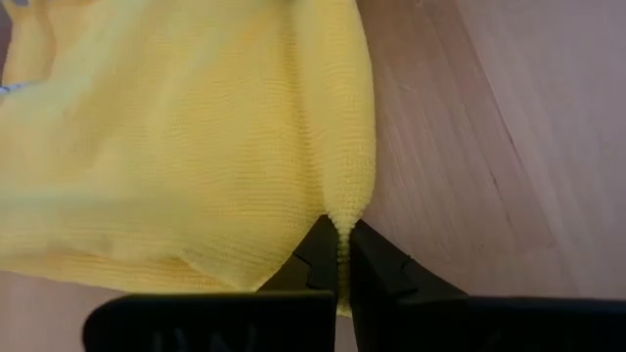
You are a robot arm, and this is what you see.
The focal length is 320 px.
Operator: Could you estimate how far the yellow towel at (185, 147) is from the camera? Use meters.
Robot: 0.128 m
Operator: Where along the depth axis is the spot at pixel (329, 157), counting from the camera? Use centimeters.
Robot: 10.8 cm
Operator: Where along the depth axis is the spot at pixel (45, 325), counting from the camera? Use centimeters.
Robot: 13.0 cm
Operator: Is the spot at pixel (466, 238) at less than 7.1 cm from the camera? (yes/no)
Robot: no
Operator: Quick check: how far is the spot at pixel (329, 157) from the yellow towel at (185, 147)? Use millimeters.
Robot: 61 mm
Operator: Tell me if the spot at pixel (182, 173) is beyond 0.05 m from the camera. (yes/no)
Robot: yes
